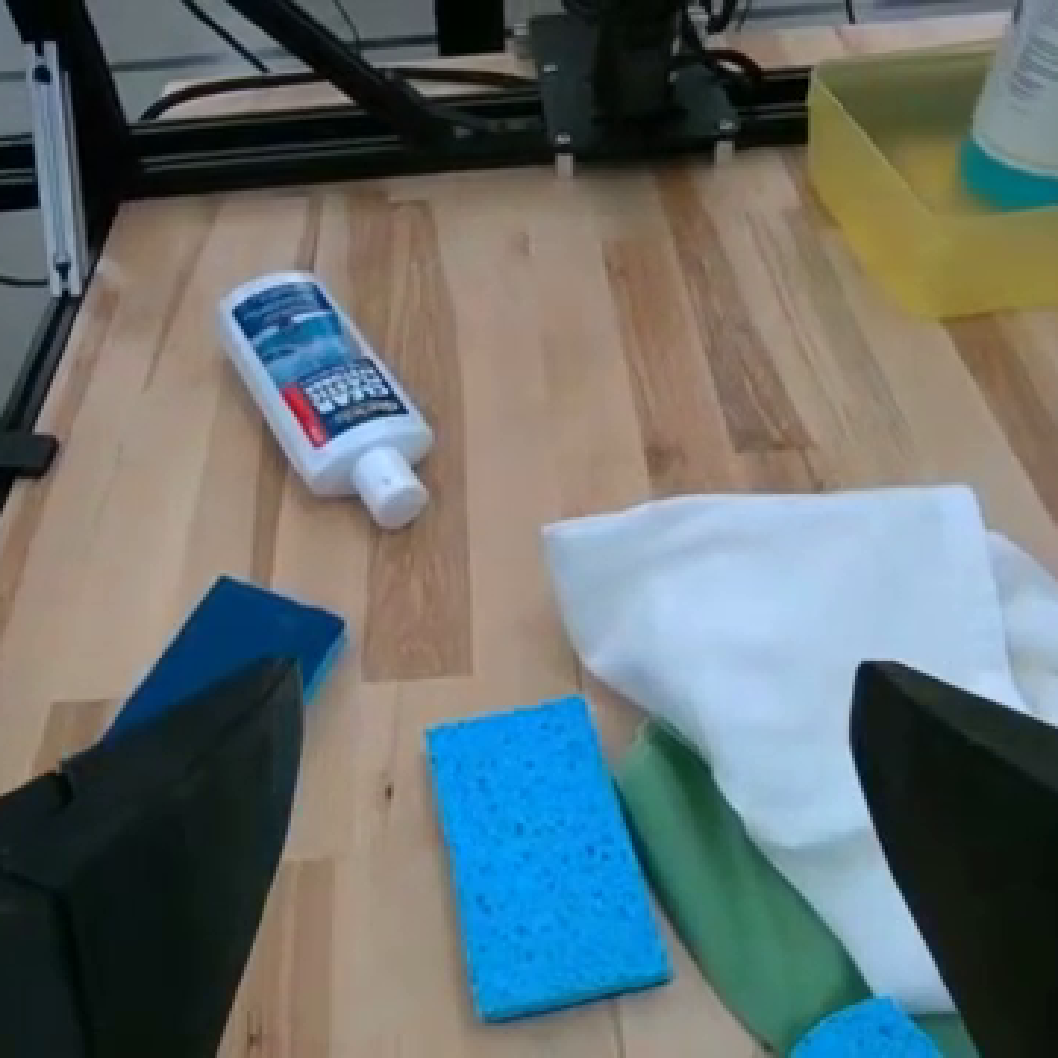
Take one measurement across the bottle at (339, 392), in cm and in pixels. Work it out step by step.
Physical size ≈ 6.3 cm
Endpoints: (278, 437), (380, 363)
Size in the image = √((380 - 278)² + (437 - 363)²) = 126 px
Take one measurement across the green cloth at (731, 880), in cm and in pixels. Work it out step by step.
Physical size ≈ 3.8 cm
Endpoints: (675, 923), (762, 857)
Size in the image = √((762 - 675)² + (923 - 857)²) = 109 px
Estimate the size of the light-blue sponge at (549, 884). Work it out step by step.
Physical size ≈ 10.3 cm
Endpoints: (512, 713), (575, 1003)
Size in the image = √((575 - 512)² + (1003 - 713)²) = 297 px
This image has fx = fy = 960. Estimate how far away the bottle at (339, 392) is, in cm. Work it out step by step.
Depth = focal length · physical size / size in the image = 960 · 6.3 / 126 = 48.0 cm
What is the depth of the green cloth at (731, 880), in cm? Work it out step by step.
Depth = focal length · physical size / size in the image = 960 · 3.8 / 109 = 33.5 cm
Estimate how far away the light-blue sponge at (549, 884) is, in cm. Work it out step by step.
Depth = focal length · physical size / size in the image = 960 · 10.3 / 297 = 33.3 cm
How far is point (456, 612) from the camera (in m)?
0.416
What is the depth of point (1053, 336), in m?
0.509
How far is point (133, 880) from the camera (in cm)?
6.9
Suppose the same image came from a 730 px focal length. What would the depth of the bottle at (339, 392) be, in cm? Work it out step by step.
Depth = focal length · physical size / size in the image = 730 · 6.3 / 126 = 36.5 cm
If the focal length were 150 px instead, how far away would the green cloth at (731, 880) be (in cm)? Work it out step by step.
Depth = focal length · physical size / size in the image = 150 · 3.8 / 109 = 5.2 cm
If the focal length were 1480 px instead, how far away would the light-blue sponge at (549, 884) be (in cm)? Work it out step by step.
Depth = focal length · physical size / size in the image = 1480 · 10.3 / 297 = 51.3 cm
